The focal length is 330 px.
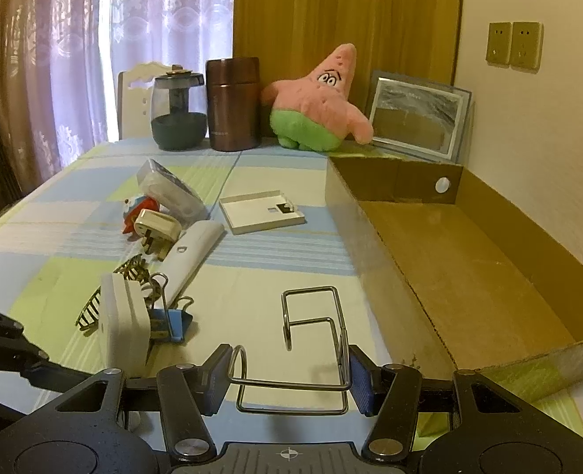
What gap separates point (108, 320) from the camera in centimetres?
17.6

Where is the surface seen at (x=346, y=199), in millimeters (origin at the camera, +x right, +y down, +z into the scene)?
(53, -38, 319)

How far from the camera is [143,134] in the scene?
129.1 centimetres

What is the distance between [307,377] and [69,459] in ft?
0.602

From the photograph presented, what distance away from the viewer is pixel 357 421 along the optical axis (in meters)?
0.177

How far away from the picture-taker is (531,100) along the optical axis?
0.384m

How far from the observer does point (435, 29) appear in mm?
582

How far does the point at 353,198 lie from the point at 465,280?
0.469 ft

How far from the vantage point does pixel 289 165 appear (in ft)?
1.851

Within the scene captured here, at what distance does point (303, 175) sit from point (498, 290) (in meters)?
0.339

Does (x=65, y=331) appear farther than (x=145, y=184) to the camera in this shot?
No

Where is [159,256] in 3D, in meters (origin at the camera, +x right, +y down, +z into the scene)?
(-0.136, 0.018, 0.322)

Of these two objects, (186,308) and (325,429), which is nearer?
(325,429)

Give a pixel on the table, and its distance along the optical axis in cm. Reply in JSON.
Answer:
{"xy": [68, 241], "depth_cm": 34.2}

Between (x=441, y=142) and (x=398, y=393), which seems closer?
(x=398, y=393)

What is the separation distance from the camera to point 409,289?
0.187 meters

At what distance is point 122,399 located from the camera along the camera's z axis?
69 millimetres

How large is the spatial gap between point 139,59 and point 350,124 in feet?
4.246
